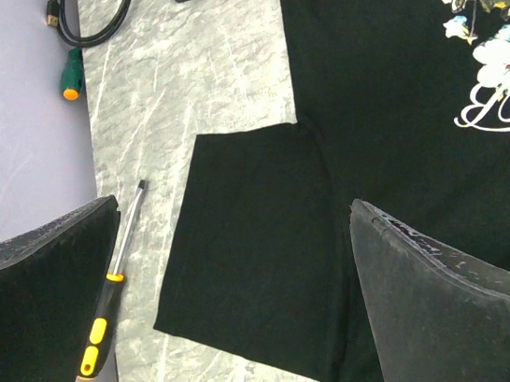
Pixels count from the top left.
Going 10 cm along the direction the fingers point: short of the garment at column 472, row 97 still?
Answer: yep
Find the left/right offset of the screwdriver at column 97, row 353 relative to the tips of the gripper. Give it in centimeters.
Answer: left: 14.0 cm
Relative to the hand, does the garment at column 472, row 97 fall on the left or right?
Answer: right
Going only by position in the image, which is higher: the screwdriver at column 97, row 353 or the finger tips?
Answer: the finger tips
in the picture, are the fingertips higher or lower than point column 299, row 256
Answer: higher
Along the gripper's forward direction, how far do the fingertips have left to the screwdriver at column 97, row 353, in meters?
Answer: 0.017 m
